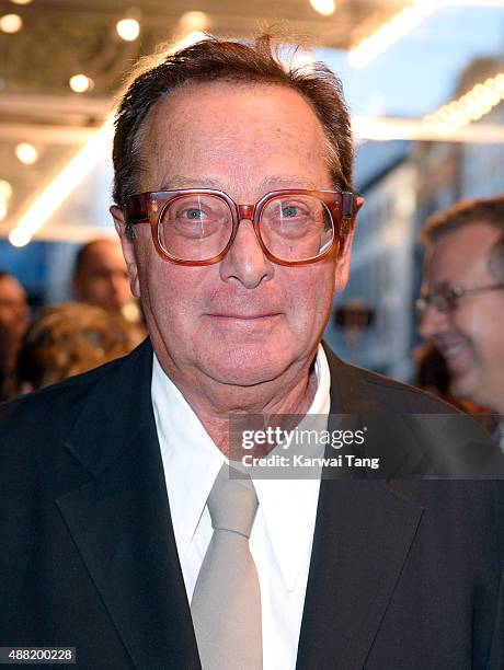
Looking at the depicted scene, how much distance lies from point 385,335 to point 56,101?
3.01 meters

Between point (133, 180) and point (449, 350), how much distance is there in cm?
167

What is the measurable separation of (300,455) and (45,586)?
520mm

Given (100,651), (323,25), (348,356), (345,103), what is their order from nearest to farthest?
1. (100,651)
2. (345,103)
3. (323,25)
4. (348,356)

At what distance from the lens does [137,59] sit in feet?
7.26

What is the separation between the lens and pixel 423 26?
16.9ft

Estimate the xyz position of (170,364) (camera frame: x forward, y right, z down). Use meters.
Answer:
(1.87, -0.15, 0.05)

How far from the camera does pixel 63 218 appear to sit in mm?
7441

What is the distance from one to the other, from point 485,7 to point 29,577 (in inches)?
159

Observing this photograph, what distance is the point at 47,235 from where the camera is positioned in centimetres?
754

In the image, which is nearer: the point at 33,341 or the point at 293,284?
the point at 293,284

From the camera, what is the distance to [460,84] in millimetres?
5711

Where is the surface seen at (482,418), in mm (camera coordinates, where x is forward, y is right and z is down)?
(2641, 592, 215)

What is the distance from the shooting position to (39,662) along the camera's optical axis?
64.7 inches

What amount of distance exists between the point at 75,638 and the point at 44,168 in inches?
214

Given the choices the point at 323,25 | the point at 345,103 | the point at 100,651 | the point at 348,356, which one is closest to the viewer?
the point at 100,651

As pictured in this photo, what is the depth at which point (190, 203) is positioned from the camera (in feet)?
5.83

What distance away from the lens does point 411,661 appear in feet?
5.67

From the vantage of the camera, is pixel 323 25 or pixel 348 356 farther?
pixel 348 356

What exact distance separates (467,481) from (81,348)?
1509 mm

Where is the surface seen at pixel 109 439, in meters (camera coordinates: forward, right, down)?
(1.86, -0.26, 0.19)

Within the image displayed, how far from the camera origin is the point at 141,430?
1.87 metres

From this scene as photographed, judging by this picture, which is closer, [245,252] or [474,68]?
[245,252]
